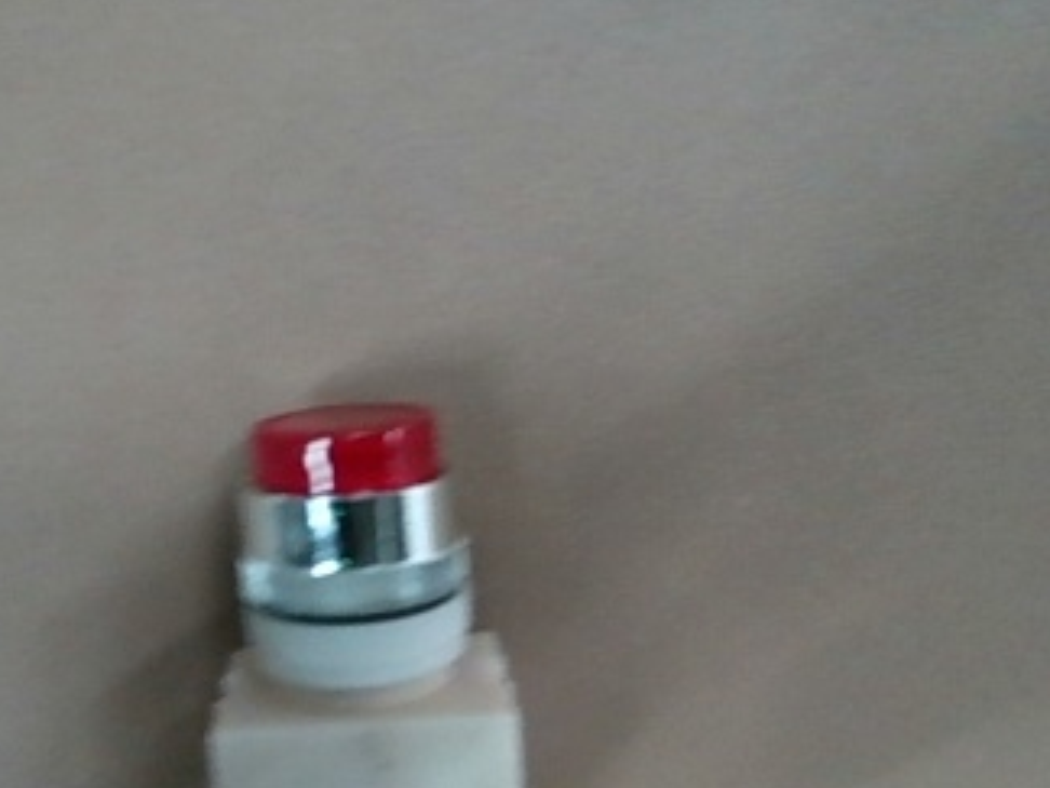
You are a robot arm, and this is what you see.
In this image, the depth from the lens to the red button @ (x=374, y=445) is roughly 14.8 centimetres.
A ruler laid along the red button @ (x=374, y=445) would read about 2.2 centimetres.
